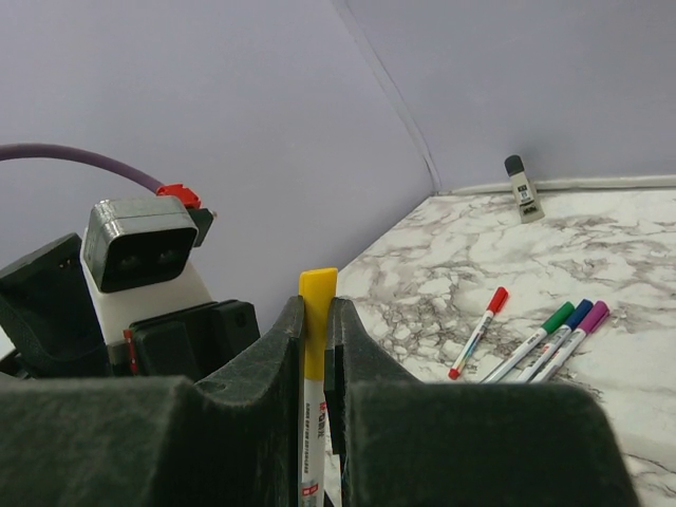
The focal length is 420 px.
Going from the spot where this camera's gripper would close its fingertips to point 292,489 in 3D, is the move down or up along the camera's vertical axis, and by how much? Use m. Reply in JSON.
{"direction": "down", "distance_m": 0.023}

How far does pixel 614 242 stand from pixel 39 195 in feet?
2.584

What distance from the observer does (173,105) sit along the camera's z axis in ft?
2.250

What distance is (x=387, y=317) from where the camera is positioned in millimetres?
609

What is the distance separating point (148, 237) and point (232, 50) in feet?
2.132

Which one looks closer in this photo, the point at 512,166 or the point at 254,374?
the point at 254,374

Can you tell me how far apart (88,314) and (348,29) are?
77.0cm

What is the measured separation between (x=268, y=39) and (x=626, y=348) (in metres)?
0.720

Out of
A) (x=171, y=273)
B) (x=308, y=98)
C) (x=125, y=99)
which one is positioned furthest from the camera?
(x=308, y=98)

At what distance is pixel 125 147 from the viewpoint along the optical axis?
25.96 inches

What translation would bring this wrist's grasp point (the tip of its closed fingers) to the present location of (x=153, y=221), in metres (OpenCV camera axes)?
(-0.077, -0.034, 0.037)

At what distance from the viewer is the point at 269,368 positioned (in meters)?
0.085

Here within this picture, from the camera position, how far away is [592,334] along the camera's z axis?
400 mm

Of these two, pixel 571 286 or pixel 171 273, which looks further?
pixel 571 286

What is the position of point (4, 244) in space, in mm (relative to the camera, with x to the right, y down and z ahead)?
(-489, -16, 599)

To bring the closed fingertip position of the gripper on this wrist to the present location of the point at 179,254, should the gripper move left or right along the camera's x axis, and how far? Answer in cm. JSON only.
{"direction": "left", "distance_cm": 7.3}

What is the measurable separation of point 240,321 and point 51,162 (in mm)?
574

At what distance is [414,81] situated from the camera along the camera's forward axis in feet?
2.656

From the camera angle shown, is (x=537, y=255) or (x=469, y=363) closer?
(x=469, y=363)

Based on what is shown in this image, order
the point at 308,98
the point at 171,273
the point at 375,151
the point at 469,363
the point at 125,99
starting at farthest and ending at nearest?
1. the point at 375,151
2. the point at 308,98
3. the point at 125,99
4. the point at 469,363
5. the point at 171,273

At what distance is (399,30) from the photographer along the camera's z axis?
75.5 cm

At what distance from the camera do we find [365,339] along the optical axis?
102 mm

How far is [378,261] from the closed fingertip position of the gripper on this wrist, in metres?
0.639

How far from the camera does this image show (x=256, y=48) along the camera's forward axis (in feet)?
2.428

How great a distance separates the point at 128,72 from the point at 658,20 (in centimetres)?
71.5

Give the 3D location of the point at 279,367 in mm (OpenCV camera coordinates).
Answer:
(-12, 23, 86)

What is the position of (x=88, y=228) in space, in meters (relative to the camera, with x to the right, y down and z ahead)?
(-0.114, -0.012, 0.187)
